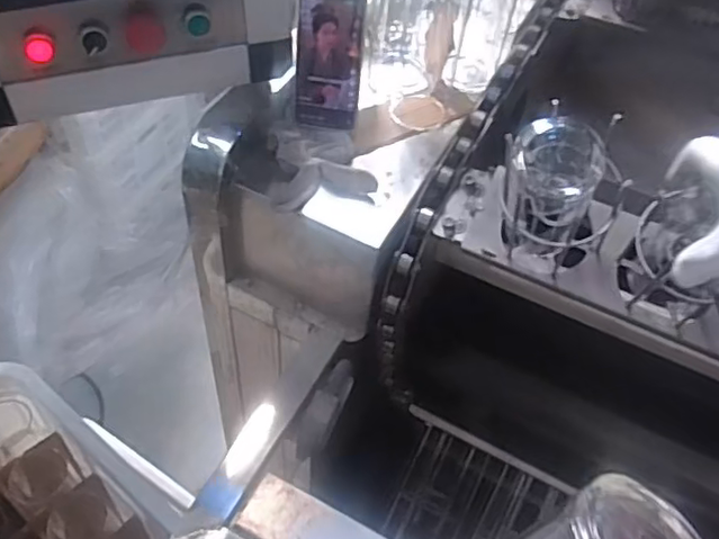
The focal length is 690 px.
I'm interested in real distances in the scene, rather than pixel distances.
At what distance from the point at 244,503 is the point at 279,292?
25.4 centimetres

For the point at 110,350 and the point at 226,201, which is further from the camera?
the point at 110,350

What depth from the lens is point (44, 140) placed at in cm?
164.7

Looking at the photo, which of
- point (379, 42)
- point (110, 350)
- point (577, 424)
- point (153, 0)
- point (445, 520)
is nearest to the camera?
point (153, 0)

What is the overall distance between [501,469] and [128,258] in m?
1.51

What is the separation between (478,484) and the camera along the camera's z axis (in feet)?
3.17

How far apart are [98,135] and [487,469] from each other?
1.31 metres

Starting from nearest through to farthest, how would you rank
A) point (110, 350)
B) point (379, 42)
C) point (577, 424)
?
1. point (379, 42)
2. point (577, 424)
3. point (110, 350)

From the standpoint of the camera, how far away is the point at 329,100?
791 mm

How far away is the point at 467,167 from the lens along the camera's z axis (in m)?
0.75

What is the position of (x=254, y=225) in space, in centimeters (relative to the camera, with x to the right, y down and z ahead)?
(-12.5, -5.3, 79.7)

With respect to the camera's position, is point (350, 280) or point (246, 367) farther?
point (246, 367)

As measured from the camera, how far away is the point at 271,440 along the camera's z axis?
2.487ft

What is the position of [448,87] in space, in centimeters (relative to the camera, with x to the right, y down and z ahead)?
(10.9, -23.0, 85.8)

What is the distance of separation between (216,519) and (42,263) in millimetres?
1013

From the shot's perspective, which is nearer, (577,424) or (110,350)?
(577,424)

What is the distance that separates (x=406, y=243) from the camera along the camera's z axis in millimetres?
735

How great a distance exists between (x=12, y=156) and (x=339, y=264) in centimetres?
113.3

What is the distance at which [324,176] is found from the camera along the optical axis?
2.496 ft

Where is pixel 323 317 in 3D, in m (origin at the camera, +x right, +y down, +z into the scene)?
(-0.046, 0.057, 0.834)

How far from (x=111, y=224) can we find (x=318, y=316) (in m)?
1.25

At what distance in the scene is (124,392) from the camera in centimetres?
187.2

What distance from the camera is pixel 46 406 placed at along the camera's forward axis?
79.7 centimetres
